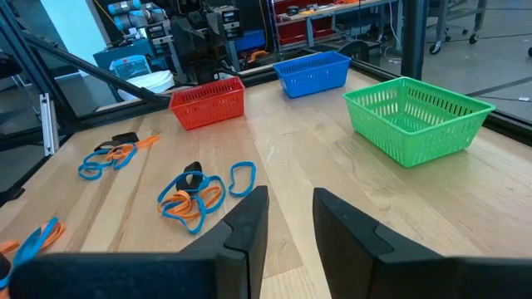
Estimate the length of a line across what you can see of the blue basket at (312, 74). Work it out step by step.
True size ≈ 14.9 cm
Opposite edges: (280, 82), (348, 65)
Apparent size = sqrt((348 - 280)^2 + (82 - 65)^2) = 70 px
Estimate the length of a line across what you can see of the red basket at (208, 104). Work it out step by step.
True size ≈ 13.8 cm
Opposite edges: (174, 113), (243, 94)
Apparent size = sqrt((243 - 174)^2 + (113 - 94)^2) = 72 px
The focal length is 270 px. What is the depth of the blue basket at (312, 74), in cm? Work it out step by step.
Depth = focal length * true size / apparent size = 270 * 14.9 / 70 = 57.5 cm
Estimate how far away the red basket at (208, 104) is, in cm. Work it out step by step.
Depth = focal length * true size / apparent size = 270 * 13.8 / 72 = 51.8 cm
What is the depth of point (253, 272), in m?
0.065
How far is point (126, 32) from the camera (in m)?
2.555
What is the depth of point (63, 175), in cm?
48.3
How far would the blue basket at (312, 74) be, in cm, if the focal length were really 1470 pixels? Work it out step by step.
Depth = focal length * true size / apparent size = 1470 * 14.9 / 70 = 312.9 cm
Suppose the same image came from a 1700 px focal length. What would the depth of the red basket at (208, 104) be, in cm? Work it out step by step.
Depth = focal length * true size / apparent size = 1700 * 13.8 / 72 = 325.8 cm
